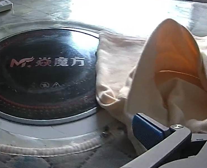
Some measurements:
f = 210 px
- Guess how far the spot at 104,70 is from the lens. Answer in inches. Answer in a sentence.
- The camera sees the spot at 104,70 at a depth of 11.3 inches.
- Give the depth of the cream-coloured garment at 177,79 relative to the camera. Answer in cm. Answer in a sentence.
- Seen from the camera, the cream-coloured garment at 177,79 lies at a depth of 24.7 centimetres.
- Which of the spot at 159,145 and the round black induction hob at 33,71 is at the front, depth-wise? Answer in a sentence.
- In this photo, of the spot at 159,145 and the round black induction hob at 33,71, the one closer to the camera is the spot at 159,145.
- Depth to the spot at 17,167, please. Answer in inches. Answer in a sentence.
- The spot at 17,167 lies at roughly 6.5 inches from the camera.
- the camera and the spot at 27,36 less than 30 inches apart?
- yes
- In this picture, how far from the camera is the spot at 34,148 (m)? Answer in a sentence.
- The spot at 34,148 sits 0.184 metres from the camera.
